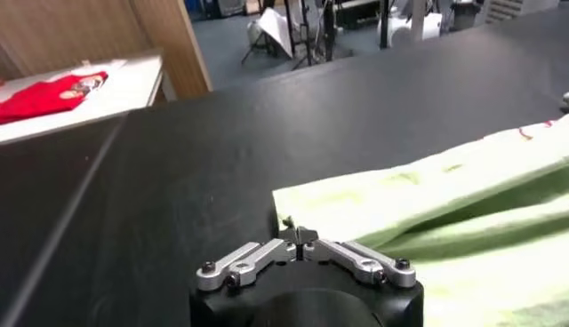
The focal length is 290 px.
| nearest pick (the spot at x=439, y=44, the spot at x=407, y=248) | the spot at x=407, y=248 |
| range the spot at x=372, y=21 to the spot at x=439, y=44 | 3629 mm |
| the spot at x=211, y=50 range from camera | 3977 mm |
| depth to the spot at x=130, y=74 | 870 mm |
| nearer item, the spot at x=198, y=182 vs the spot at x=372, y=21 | the spot at x=198, y=182 |
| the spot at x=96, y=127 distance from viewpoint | 583 mm |
